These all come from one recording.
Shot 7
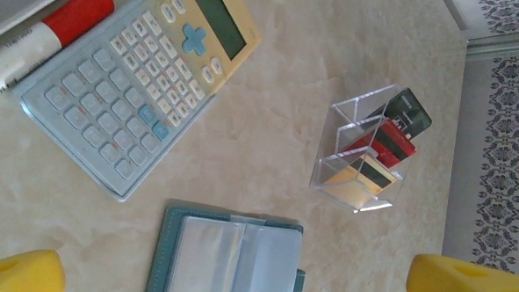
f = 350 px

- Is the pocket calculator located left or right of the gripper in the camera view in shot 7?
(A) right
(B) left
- (B) left
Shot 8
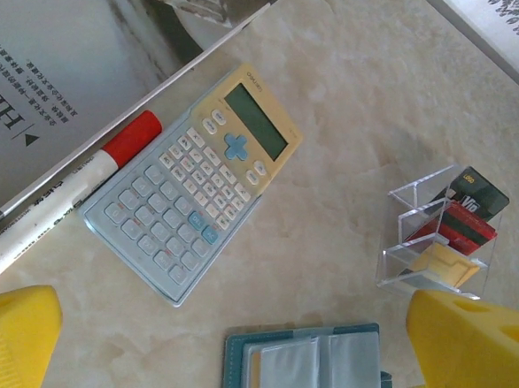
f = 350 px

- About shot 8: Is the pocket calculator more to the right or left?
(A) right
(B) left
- (B) left
